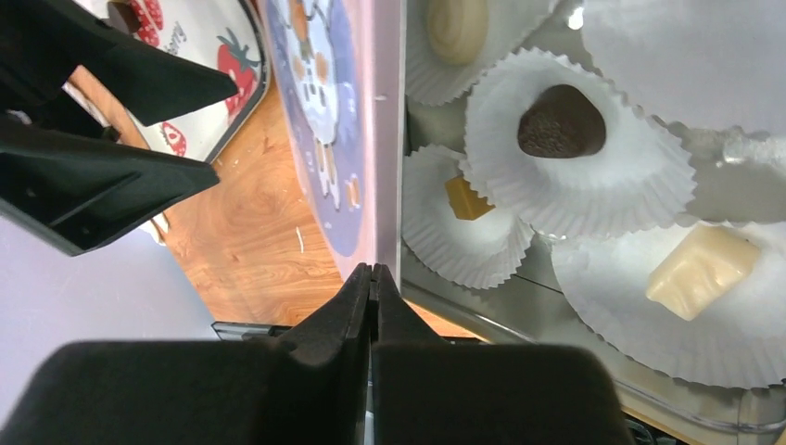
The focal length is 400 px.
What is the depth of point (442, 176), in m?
0.211
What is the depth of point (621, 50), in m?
0.146
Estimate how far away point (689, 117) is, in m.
0.145
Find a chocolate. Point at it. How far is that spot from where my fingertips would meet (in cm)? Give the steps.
Where the fingertips would meet: pixel (373, 272), depth ≈ 14.9 cm
Chocolate: pixel (561, 124), depth ≈ 15.6 cm
Forward = object depth - fingertip depth = 15.6 - 14.9 = 0.7 cm
Right of the fingertips ≈ 7.4 cm
Down from the fingertips ≈ -5.7 cm
Distance = √(forward² + right² + down²) = √(0.7² + 7.4² + (-5.7)²) = 9.4 cm
